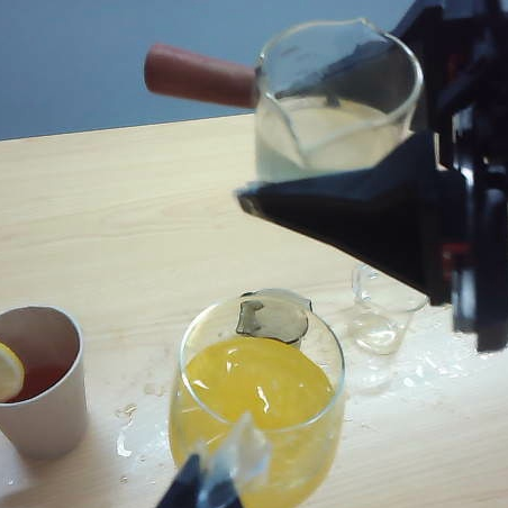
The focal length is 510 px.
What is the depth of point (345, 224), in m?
0.184
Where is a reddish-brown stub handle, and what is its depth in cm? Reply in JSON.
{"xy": [175, 72], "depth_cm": 20.1}
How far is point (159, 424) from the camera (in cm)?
39.1
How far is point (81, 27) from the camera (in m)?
0.741
